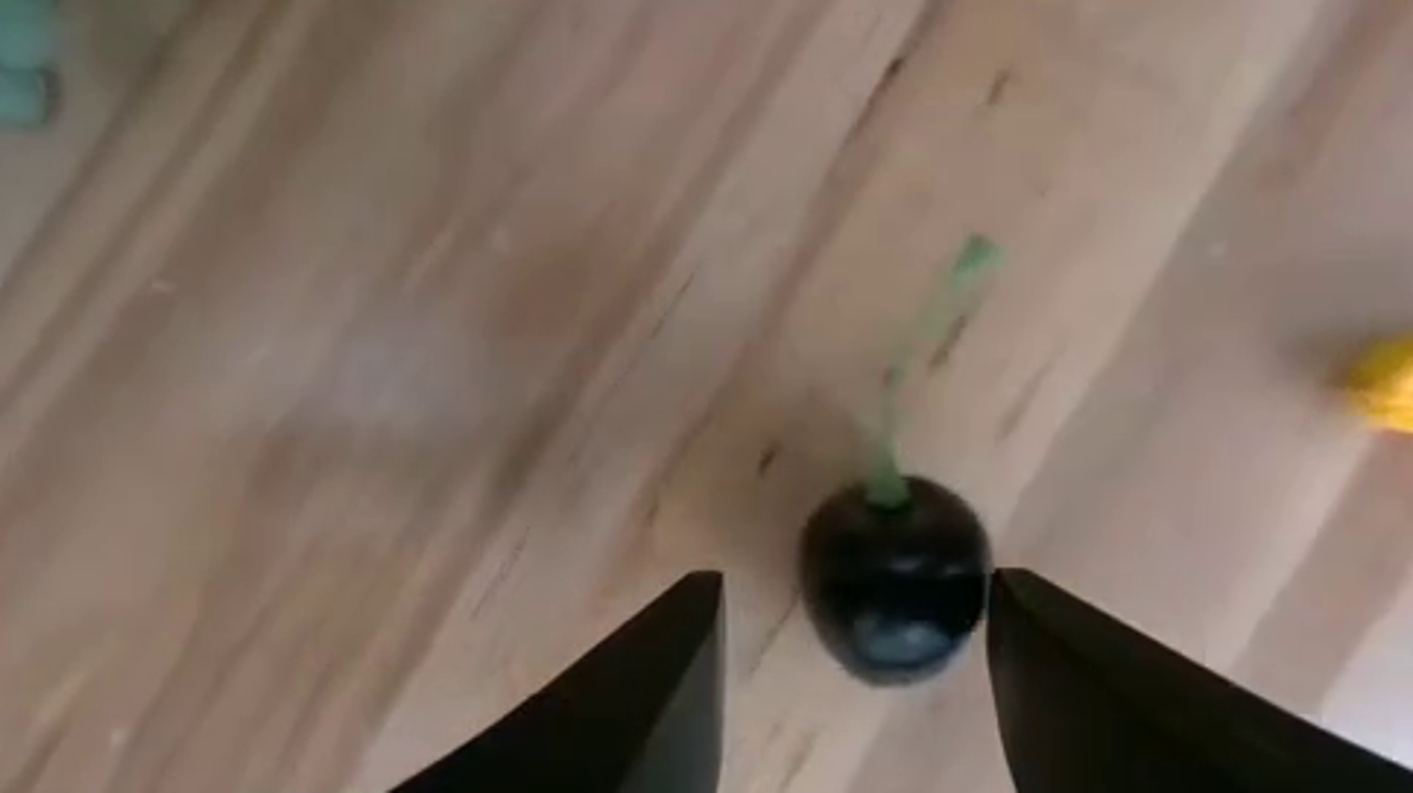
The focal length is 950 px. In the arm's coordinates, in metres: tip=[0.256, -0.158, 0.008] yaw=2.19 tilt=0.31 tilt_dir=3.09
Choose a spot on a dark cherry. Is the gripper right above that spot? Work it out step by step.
Dark cherry: pixel (893, 560)
Spot straight below the gripper: (869, 606)
Gap right in the image ≈ 0.002 m
Gap up in the image ≈ 0.006 m
Image right, in the arm's axes = (cos(yaw), sin(yaw)) = (cos(2.19), sin(2.19)) = (-0.580, 0.814)
Image up, in the arm's axes = (-sin(yaw), cos(yaw)) = (-0.814, -0.580)
Move = gap right × image right + gap up × image up = 0.002 × (-0.580, 0.814) + 0.006 × (-0.814, -0.580) = (-0.006, -0.002) m
New position = tip + move = (0.256, -0.158) + (-0.006, -0.002) = (0.250, -0.160) m
Distance to move = √((-0.006)² + (-0.002)²) = 0.006 m
Lined up (within 0.02 m)? 0.006 < 0.02, so yes
